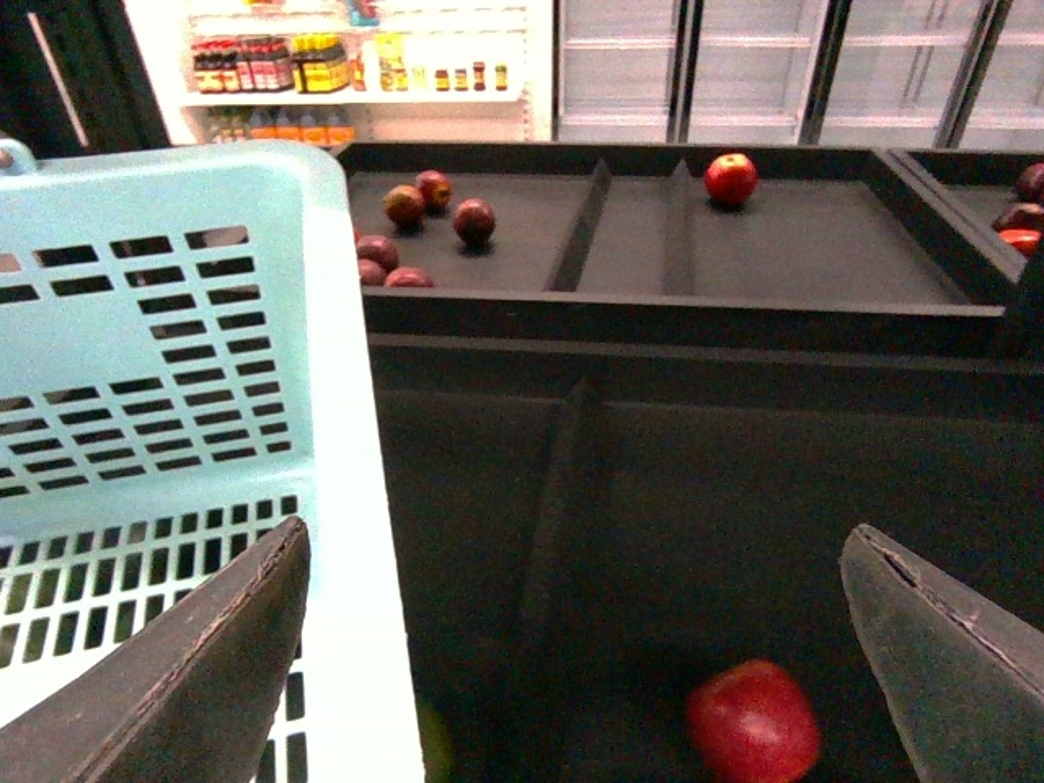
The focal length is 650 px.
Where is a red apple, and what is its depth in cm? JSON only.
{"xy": [473, 219], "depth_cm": 107.6}
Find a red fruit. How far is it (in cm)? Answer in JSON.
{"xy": [774, 738], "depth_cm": 39.0}
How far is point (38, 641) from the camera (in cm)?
32.2
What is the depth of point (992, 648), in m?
0.07
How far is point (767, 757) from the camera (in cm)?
38.6
